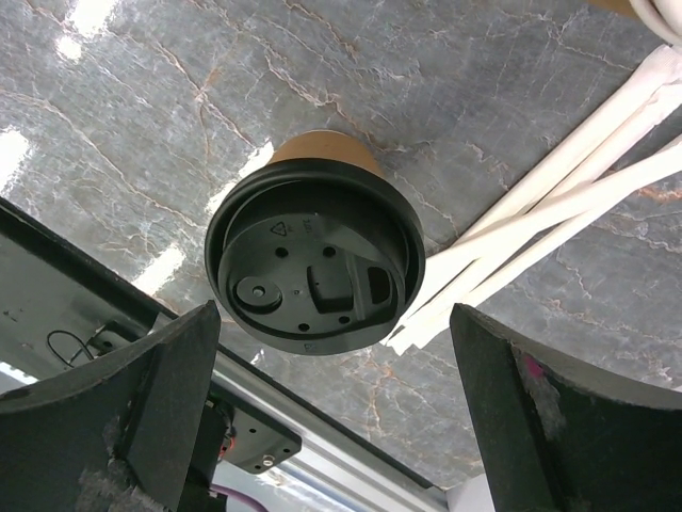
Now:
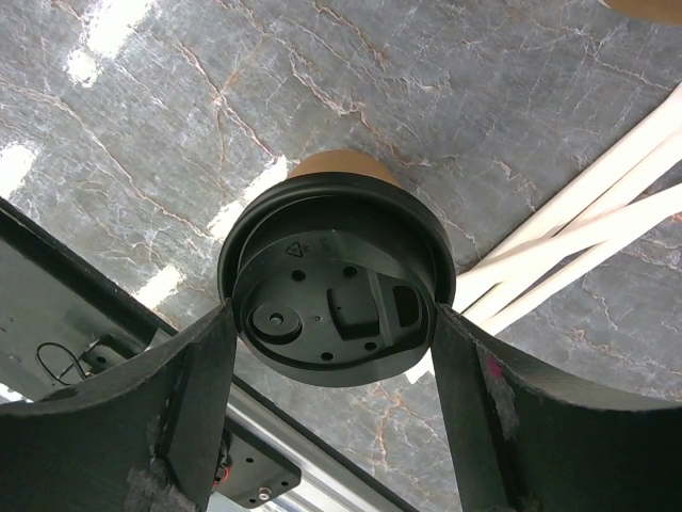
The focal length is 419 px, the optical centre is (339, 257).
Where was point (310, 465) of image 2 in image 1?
[309, 433]
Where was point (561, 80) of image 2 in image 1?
[526, 64]
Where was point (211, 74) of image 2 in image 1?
[191, 72]
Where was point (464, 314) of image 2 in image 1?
[445, 289]
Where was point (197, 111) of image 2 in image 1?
[180, 108]
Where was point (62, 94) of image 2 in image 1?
[50, 97]
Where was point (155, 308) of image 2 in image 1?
[154, 295]
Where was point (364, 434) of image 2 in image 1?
[358, 403]
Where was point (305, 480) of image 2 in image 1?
[305, 447]
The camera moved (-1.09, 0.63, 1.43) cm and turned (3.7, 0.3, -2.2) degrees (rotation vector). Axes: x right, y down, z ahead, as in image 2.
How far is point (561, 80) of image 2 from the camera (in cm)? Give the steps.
Same point in image 1: (526, 64)
Lens distortion: small
Corrected for the turn = (526, 64) rotated by (-3.7, -0.3, 2.2) degrees = (525, 103)
Disparity in x = 525 − 561 = -36 px
Pixels from centre = 525 − 339 = 186 px
Depth = (focal length × move right − pixels from centre × move ahead) / disparity = (419 × (-1.09) − 186 × 1.43) / (-36) = (-456.71 − 265.98) / (-36) = -722.69 / (-36) = 20.1 cm
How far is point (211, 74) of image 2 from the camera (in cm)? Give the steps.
Same point in image 1: (191, 72)
Lens distortion: small
Corrected for the turn = (191, 72) rotated by (-3.7, -0.3, 2.2) degrees = (199, 98)
Disparity in y = 98 − 74 = 24 px
Pixels from centre = 98 − 257 = -159 px
Depth = (focal length × move down − pixels from centre × move ahead) / disparity = (419 × 0.63 − (-159) × 1.43) / 24 = (263.97 − (-227.37)) / 24 = 491.34 / 24 = 20.5 cm
